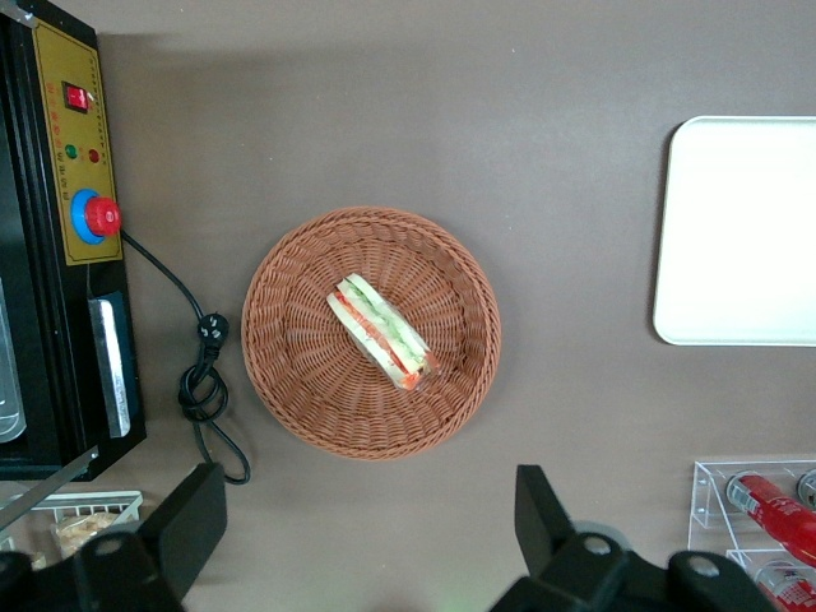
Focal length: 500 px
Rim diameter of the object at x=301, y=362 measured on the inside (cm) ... 27
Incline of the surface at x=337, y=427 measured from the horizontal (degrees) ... 56
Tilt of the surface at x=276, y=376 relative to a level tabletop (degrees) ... 59
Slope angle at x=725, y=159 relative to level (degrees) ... 0
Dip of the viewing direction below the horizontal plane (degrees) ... 80
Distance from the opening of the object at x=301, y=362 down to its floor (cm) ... 5
